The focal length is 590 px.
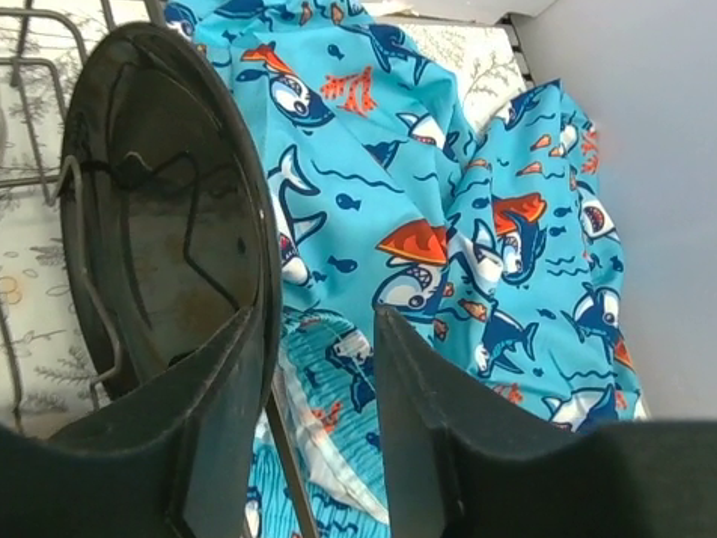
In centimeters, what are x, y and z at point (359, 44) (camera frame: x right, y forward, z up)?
(0.0, 38.0, 14.6)

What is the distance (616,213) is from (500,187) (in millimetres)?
156

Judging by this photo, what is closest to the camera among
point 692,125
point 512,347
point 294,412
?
point 294,412

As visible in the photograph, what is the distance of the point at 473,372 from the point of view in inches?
13.56

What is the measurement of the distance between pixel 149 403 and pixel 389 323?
5.8 cm

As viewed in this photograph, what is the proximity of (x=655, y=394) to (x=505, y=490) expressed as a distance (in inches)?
22.15

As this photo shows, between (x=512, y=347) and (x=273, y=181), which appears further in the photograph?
(x=512, y=347)

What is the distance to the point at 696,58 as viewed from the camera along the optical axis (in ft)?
1.55

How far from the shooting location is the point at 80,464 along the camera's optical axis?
4.3cm

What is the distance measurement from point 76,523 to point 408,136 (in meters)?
0.38

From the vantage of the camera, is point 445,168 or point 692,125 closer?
point 445,168

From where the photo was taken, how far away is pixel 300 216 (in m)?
0.30

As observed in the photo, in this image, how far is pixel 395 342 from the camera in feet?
0.38

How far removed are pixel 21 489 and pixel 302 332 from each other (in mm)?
258

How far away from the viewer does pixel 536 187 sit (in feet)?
1.50

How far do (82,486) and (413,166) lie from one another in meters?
0.33

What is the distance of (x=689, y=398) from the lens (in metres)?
0.52

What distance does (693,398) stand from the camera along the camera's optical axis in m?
0.52

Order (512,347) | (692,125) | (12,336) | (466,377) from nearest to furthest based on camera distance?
(466,377) < (12,336) < (512,347) < (692,125)

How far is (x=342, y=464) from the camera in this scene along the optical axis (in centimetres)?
29.2

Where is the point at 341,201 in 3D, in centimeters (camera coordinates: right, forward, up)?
(-0.9, 30.7, 3.5)

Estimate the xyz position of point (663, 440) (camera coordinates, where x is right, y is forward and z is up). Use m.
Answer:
(0.017, 0.035, -0.010)

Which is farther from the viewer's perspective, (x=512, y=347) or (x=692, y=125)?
(x=692, y=125)
